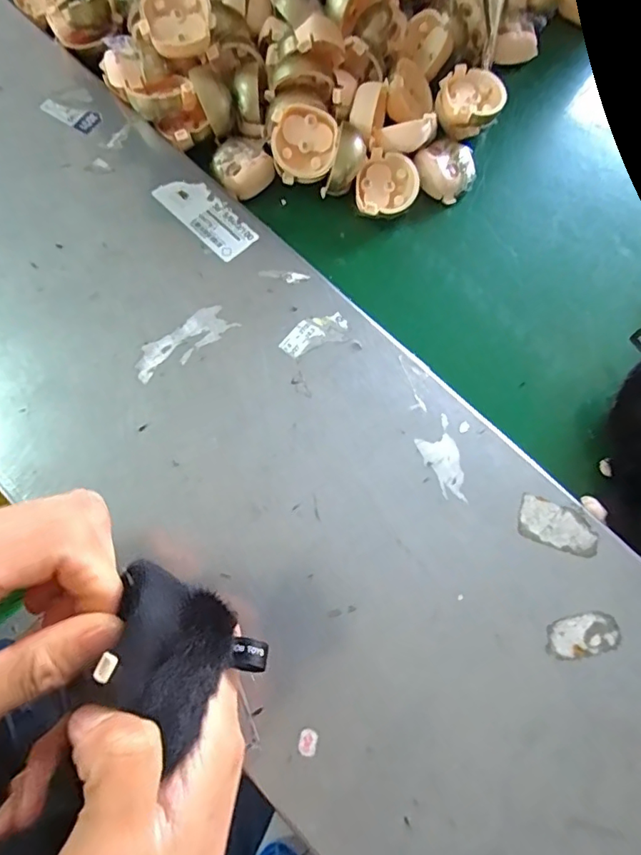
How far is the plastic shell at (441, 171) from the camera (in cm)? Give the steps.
Edges: (444, 137), (444, 205)
True span ≈ 5.4 cm
Apparent span = 205 − 137 = 68 px
Focal length ≈ 510 px
Distance from the camera = focal length × true span / apparent span = 510 × 5.4 / 68 = 40.5 cm
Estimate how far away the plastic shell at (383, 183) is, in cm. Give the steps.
Edges: (379, 147), (379, 218)
True span ≈ 5.4 cm
Apparent span = 218 − 147 = 71 px
Distance from the camera = focal length × true span / apparent span = 510 × 5.4 / 71 = 38.8 cm
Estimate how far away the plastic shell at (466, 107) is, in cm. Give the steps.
Edges: (462, 64), (462, 141)
True span ≈ 6.1 cm
Apparent span = 141 − 64 = 77 px
Distance from the camera = focal length × true span / apparent span = 510 × 6.1 / 77 = 40.4 cm
